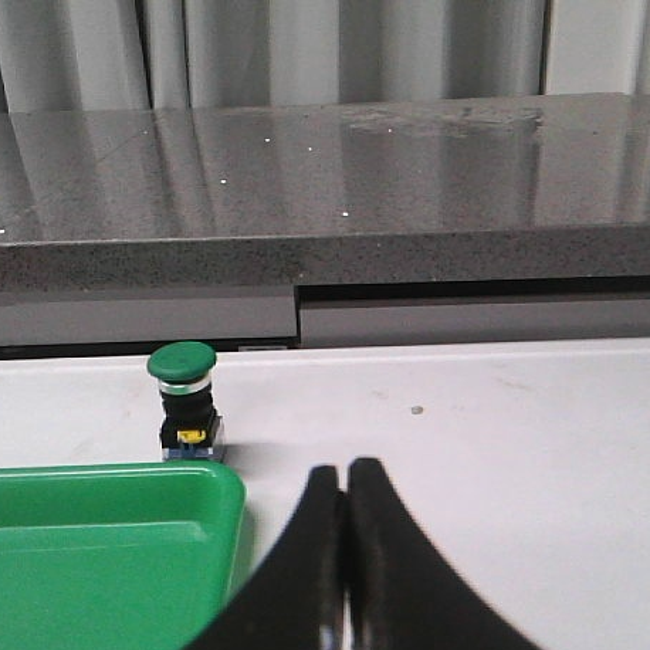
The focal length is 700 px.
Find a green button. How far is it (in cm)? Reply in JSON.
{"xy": [180, 362], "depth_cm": 39.3}
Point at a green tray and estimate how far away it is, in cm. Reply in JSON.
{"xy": [70, 571], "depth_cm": 35.7}
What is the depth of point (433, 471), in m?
0.42
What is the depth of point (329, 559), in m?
0.08
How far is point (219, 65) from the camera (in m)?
1.06
